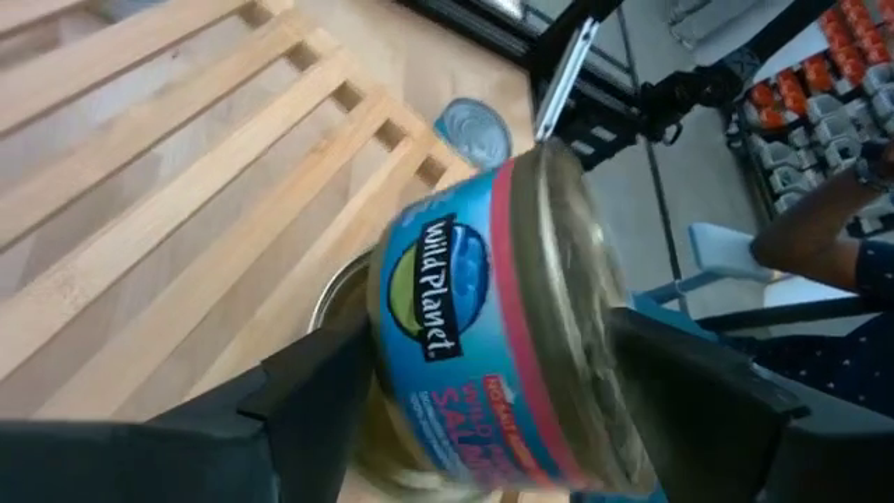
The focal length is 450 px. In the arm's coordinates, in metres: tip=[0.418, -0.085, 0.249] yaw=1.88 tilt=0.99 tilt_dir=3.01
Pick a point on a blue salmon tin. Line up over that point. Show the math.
Blue salmon tin: pixel (488, 329)
Spot straight below the gripper: (357, 396)
Error right in the image ≈ -0.015 m (measured in the arm's xy plane; from this camera angle, the point appears right of the landing spot)
Error up in the image ≈ -0.007 m (measured in the arm's xy plane; from this camera angle, the point appears above the landing spot)
Image right, in the arm's axes = (cos(yaw), sin(yaw)) = (cos(1.88), sin(1.88)) = (-0.304, 0.953)
Image up, in the arm's axes = (-sin(yaw), cos(yaw)) = (-0.953, -0.304)
Move = error right · image right + error up · image up = -0.015 · (-0.304, 0.953) + (-0.007) · (-0.953, -0.304) = (0.011, -0.012) m
Goal = tip + move = (0.418, -0.085) + (0.011, -0.012) = (0.429, -0.097) m
Distance to move = √(0.011² + (-0.012)²) = 0.016 m
Lined up before moving (within 0.02 m)? 0.016 < 0.02, so yes
